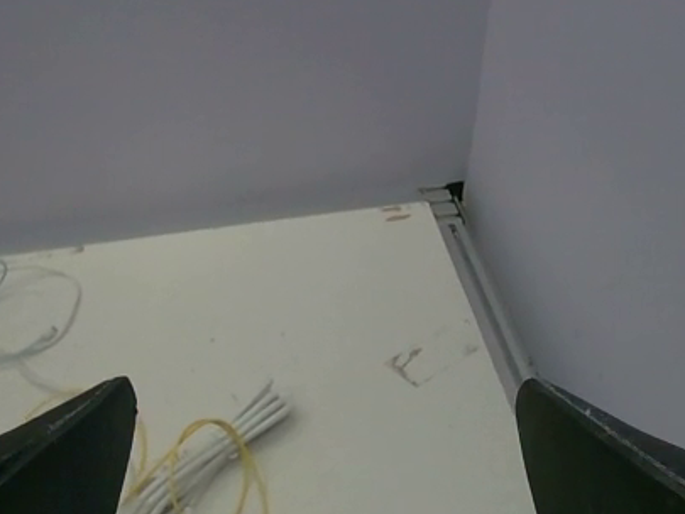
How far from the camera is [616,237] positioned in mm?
551

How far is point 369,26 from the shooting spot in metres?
0.749

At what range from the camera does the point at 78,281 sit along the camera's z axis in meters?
0.778

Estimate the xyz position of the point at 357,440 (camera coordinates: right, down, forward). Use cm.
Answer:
(1.4, 17.2, 61.1)

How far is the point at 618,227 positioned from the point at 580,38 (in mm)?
163

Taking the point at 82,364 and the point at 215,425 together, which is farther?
the point at 82,364

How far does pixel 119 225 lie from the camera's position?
0.866m

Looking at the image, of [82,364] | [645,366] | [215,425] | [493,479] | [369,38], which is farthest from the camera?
[369,38]

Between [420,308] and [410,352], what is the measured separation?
0.064 meters

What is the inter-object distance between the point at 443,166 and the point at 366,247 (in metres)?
0.170

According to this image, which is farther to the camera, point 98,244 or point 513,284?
point 98,244

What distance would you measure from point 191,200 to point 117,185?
9.3 cm

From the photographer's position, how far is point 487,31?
30.36 inches

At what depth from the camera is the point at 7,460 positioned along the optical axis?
0.300 ft

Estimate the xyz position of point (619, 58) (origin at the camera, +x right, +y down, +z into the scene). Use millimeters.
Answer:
(211, -151, 523)

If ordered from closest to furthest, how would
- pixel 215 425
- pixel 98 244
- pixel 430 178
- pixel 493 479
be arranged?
pixel 493 479
pixel 215 425
pixel 98 244
pixel 430 178

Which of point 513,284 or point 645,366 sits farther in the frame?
point 513,284

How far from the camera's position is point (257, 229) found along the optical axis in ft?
2.752

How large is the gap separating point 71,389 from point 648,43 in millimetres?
596

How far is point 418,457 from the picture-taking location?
0.598 meters

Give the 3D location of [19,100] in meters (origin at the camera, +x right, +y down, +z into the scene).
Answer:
(-0.355, -0.171, 0.735)

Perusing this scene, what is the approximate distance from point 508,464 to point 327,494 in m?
0.166

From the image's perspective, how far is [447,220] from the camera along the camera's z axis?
861mm
